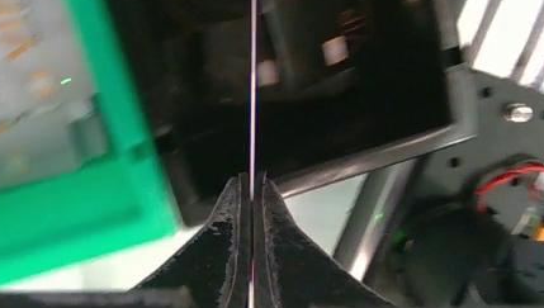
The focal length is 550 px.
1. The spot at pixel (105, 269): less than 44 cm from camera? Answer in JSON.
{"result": true}
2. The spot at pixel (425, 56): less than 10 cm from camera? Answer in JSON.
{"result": false}
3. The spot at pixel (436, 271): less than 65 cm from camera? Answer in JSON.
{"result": true}
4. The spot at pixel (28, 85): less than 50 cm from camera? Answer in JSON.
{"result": true}
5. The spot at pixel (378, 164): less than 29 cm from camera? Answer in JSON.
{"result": true}
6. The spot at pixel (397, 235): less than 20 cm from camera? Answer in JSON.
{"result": false}
